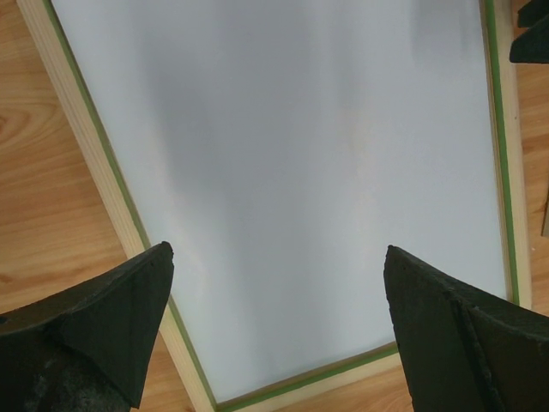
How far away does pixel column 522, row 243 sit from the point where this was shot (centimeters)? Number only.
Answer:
33.5
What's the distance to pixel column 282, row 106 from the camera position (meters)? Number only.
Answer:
0.291
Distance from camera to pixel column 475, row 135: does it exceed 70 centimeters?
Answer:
No
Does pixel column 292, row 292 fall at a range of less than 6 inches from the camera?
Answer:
No
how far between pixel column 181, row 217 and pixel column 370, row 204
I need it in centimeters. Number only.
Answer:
16.0
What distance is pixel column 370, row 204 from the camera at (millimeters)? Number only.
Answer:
322
